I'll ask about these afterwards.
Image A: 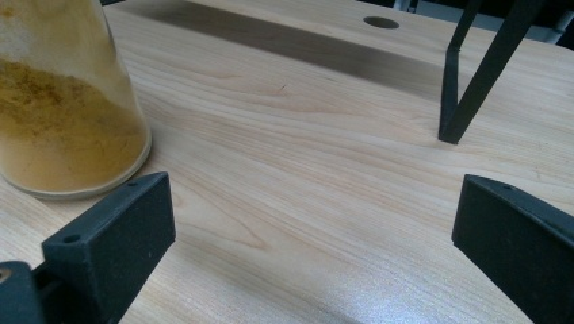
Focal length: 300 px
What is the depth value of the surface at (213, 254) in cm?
8.4 centimetres

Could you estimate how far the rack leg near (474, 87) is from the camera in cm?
11.5 centimetres

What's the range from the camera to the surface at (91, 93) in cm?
7.6 centimetres

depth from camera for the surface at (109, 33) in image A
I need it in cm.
8.0 centimetres

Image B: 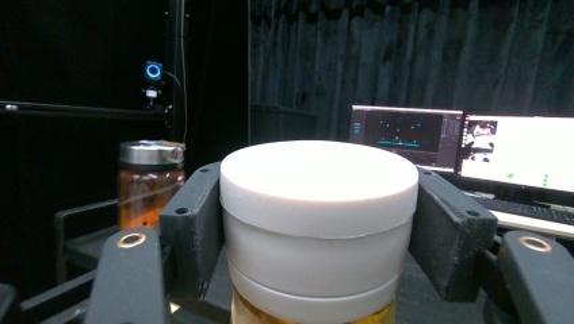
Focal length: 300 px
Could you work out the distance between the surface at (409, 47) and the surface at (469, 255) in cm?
231.6 centimetres

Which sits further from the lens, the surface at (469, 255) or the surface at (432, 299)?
the surface at (432, 299)

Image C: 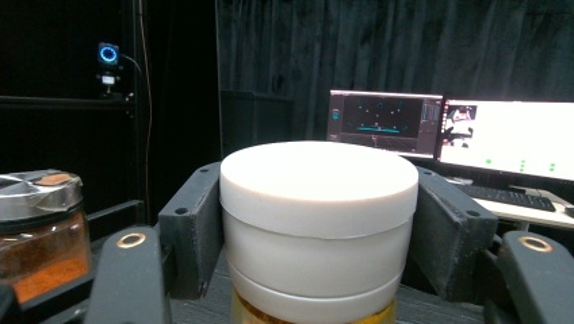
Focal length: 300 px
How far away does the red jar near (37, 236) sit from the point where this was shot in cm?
16.2 centimetres

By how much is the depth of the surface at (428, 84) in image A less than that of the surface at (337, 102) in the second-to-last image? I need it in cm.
215.3 centimetres

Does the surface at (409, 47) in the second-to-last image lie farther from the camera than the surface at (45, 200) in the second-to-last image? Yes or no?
yes

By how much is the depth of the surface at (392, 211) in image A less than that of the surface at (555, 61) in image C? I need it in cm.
153.0 centimetres

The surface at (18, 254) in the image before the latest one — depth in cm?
98.4 centimetres

